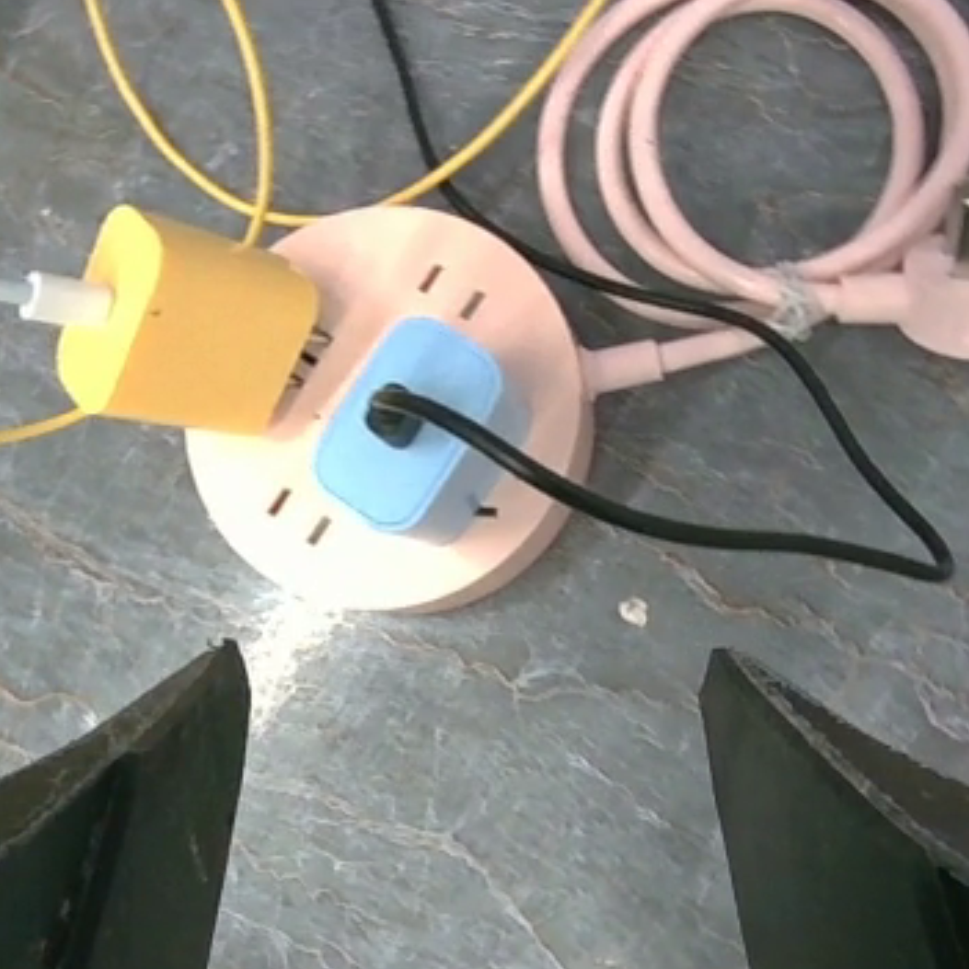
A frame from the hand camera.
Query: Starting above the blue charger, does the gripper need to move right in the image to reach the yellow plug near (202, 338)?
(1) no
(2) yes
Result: 1
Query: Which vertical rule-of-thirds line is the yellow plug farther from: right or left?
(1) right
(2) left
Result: 1
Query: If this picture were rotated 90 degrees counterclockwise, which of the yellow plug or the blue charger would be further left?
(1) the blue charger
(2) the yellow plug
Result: 2
